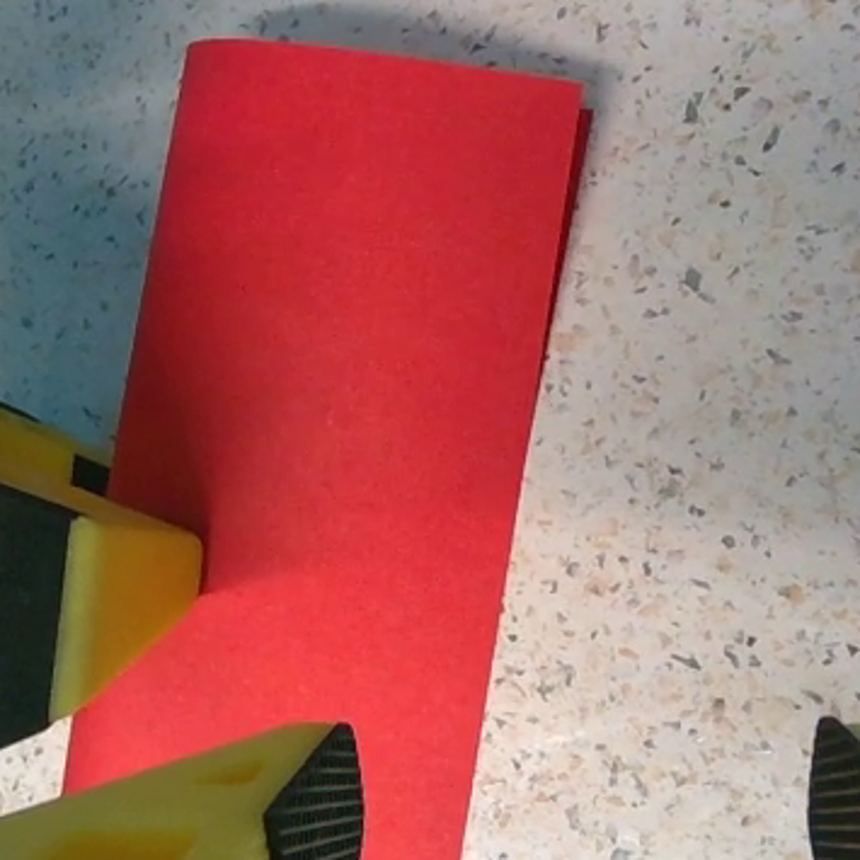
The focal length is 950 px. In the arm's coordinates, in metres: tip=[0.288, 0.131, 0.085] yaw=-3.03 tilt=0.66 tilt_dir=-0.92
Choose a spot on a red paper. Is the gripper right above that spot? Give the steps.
Red paper: pixel (357, 250)
Spot straight below the gripper: (750, 658)
Gap right in the picture ~ -0.074 m
Gap up in the picture ~ 0.078 m
Picture right, in the arm's axes = (cos(yaw), sin(yaw)) = (cos(-3.03), sin(-3.03)) = (-0.994, -0.111)
Picture up, in the arm's axes = (-sin(yaw), cos(yaw)) = (0.111, -0.994)
Move = gap right * picture right + gap up * picture up = -0.074 * (-0.994, -0.111) + 0.078 * (0.111, -0.994) = (0.082, -0.069) m
New position = tip + move = (0.288, 0.131) + (0.082, -0.069) = (0.370, 0.062) m
Length of the move = sqrt(0.082**2 + (-0.069)**2) = 0.107 m
Lined up (within 0.02 m)? 0.107 >= 0.02, so no
